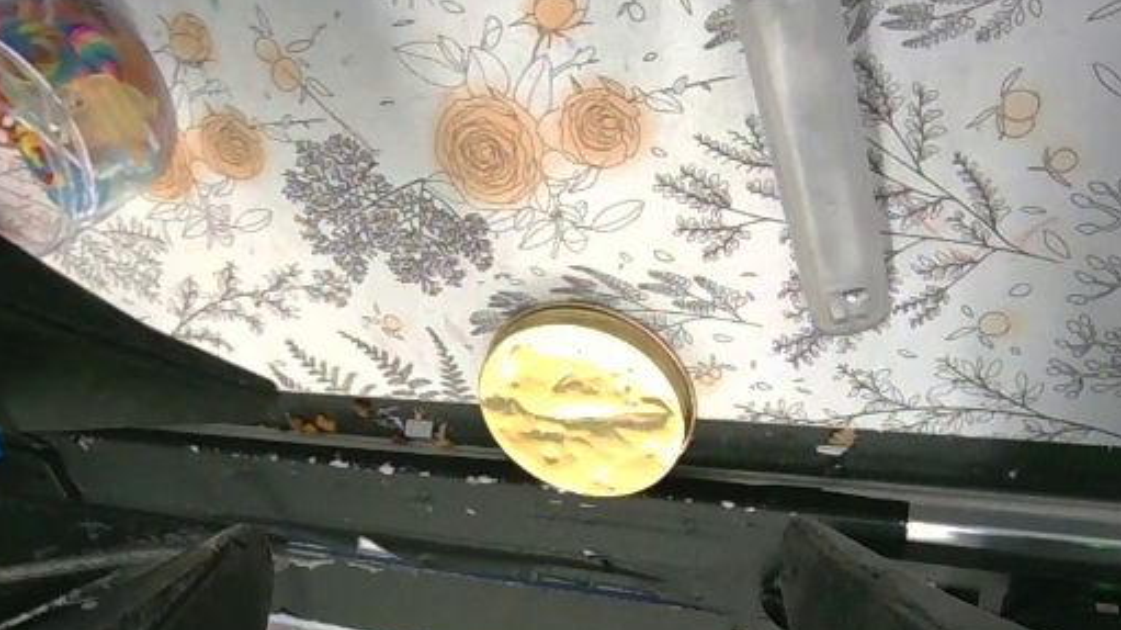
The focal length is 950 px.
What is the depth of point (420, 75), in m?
0.32
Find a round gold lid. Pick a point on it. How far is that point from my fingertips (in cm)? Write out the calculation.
Where the fingertips would meet: at (523, 540), depth ≈ 14.9 cm
Round gold lid: at (586, 389), depth ≈ 35.7 cm
Ahead = object depth − fingertip depth = 35.7 − 14.9 = 20.8 cm
Right of the fingertips ≈ 2.3 cm
Down from the fingertips ≈ -3.1 cm
Straight-line distance = √(ahead² + right² + down²) = √(20.8² + 2.3² + (-3.1)²) = 21.2 cm
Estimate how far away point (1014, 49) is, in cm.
25.0
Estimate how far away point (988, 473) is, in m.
0.35
